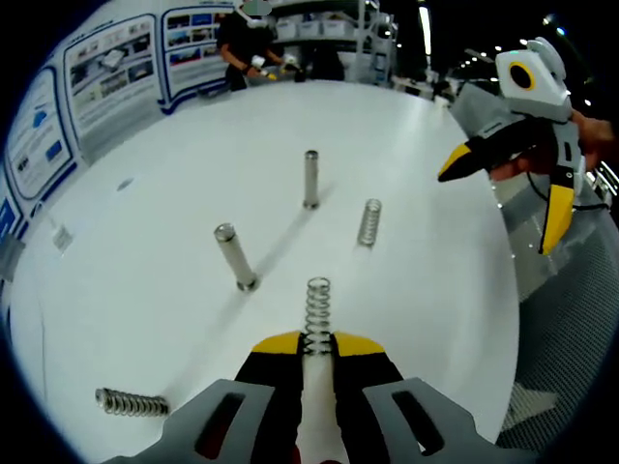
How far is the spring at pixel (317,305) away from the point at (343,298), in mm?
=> 19 millimeters
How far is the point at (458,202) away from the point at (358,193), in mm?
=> 144 millimeters
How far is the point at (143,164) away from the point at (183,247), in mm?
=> 314 millimeters
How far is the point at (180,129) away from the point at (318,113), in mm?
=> 400 millimeters
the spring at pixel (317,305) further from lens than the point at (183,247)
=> No
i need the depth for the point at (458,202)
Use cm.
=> 22.1 centimeters
